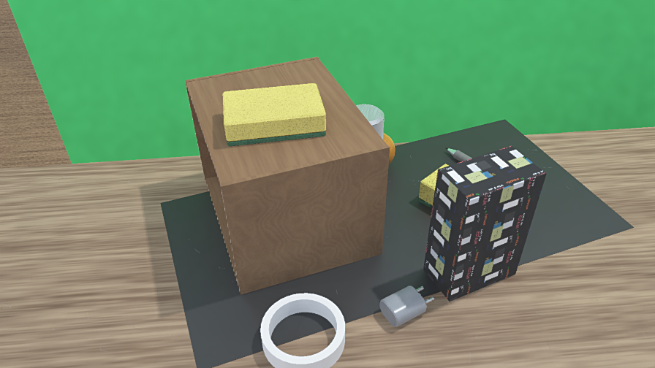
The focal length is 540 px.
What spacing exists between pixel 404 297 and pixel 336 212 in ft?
0.414

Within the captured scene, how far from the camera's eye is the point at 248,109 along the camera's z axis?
0.617 m

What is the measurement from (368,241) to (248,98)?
0.762 feet

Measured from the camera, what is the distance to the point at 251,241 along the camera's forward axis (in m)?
0.620

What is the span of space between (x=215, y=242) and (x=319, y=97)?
253 mm

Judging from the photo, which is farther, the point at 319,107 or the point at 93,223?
the point at 93,223

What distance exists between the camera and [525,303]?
0.652 metres

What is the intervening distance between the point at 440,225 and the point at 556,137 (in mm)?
416

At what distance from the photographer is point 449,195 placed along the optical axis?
58.5cm

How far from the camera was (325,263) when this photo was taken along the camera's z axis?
27.10 inches

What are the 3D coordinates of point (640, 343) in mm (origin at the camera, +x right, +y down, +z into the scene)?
(350, 179, 607)

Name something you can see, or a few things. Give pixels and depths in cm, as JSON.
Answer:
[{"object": "box", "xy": [481, 220], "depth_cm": 58.1}, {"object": "charger", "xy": [403, 305], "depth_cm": 62.0}, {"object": "sponge", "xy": [273, 115], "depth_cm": 60.7}]

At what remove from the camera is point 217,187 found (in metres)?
0.821

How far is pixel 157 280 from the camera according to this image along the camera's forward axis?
2.259 ft

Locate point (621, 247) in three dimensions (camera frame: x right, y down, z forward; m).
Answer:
(0.390, 0.085, 0.720)

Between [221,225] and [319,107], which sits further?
[221,225]

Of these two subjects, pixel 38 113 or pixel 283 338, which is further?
pixel 38 113

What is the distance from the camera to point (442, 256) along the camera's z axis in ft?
2.092
